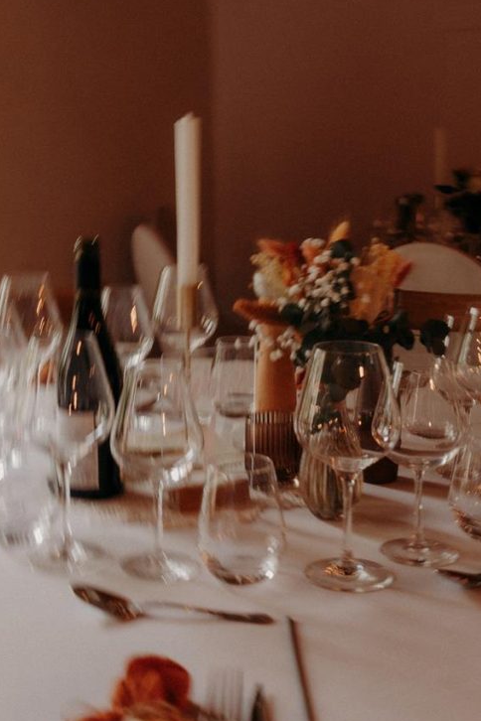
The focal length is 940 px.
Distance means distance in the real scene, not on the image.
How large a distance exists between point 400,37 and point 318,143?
68cm

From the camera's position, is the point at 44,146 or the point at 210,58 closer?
the point at 44,146

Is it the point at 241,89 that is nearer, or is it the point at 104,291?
the point at 104,291

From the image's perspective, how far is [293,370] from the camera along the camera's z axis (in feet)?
4.51

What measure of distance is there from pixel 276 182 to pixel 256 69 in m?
0.59

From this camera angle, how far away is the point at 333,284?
1205 mm

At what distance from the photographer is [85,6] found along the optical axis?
3753 millimetres

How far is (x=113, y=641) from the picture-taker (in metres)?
0.86

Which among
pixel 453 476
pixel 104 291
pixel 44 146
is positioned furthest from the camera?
pixel 44 146

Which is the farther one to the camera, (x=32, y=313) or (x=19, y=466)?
(x=32, y=313)

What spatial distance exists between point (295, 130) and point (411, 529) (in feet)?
13.3

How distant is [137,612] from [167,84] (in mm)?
3828

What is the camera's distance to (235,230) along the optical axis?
16.5 ft

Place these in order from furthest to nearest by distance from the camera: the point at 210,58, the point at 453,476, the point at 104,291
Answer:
the point at 210,58, the point at 104,291, the point at 453,476

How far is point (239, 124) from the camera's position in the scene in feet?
16.1

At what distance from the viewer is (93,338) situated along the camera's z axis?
3.79 feet

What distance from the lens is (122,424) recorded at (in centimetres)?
105

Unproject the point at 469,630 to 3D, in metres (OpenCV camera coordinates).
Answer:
(0.22, 0.25, 0.90)

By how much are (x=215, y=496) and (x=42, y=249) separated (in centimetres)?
285

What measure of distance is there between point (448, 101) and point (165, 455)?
423 centimetres

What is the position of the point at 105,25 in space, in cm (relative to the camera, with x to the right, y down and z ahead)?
(-56, -140, 389)

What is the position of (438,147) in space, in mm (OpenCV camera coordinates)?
(1036, -1114, 4906)

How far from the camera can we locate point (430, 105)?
4.89 meters
